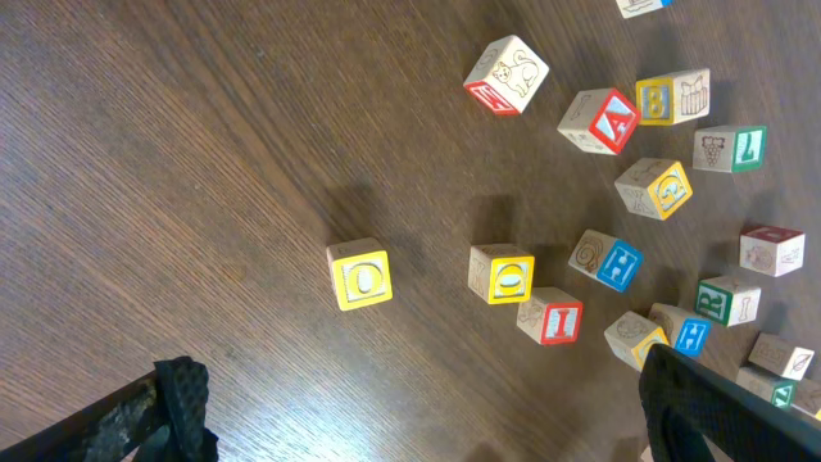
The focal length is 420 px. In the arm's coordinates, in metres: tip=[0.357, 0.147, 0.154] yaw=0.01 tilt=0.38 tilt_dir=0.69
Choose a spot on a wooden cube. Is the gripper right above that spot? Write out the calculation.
Wooden cube: pixel (508, 72)
Going straight down, the gripper lands at: (327, 230)
Offset right in the image ≈ 0.097 m
Offset up in the image ≈ 0.090 m
Image right, in the arm's axes = (cos(yaw), sin(yaw)) = (cos(0.01), sin(0.01)) = (1.000, 0.010)
Image up, in the arm's axes = (-sin(yaw), cos(yaw)) = (-0.010, 1.000)
Move = offset right * image right + offset up * image up = 0.097 * (1.000, 0.010) + 0.090 * (-0.010, 1.000) = (0.096, 0.091) m
Goal = tip + move = (0.357, 0.147) + (0.096, 0.091) = (0.453, 0.238) m
Length of the move = sqrt(0.096^2 + 0.091^2) = 0.132 m
Lined up (within 0.02 m)? 0.132 >= 0.02, so no
